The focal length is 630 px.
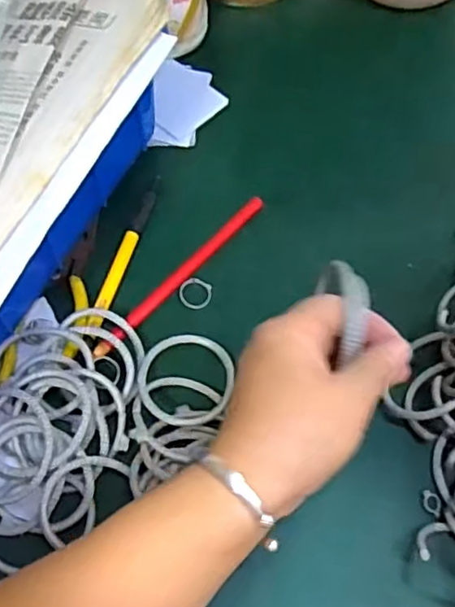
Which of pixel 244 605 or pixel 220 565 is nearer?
pixel 220 565

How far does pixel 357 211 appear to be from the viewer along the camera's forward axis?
1.511 ft

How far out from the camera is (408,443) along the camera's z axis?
1.219 feet

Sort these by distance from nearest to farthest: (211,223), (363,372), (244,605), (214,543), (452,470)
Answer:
(214,543), (363,372), (244,605), (452,470), (211,223)

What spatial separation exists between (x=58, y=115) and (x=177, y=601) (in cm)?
24.6

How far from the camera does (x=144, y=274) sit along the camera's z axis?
0.416m

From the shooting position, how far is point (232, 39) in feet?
1.736

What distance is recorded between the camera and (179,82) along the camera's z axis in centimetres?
49.4

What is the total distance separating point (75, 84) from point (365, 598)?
0.317 metres

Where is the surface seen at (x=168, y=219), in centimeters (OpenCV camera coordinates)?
(-4.1, -5.6, 43.6)

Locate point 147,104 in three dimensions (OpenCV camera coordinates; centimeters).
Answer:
(-5.5, -13.3, 44.2)

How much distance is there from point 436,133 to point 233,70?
160 mm

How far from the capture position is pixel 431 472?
365 millimetres

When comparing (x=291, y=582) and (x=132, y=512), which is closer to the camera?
(x=132, y=512)

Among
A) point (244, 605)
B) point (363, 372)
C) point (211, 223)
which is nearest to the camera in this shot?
point (363, 372)

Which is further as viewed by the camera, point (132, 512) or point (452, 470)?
point (452, 470)

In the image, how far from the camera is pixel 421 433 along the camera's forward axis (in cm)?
36.8

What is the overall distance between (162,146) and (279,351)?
241 millimetres

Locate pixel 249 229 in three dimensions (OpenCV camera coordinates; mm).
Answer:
(15, -49, 441)

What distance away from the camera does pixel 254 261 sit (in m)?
0.430

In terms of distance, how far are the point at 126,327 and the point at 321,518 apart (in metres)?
0.163

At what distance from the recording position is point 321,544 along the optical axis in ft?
1.109

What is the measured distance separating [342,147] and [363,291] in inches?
7.90
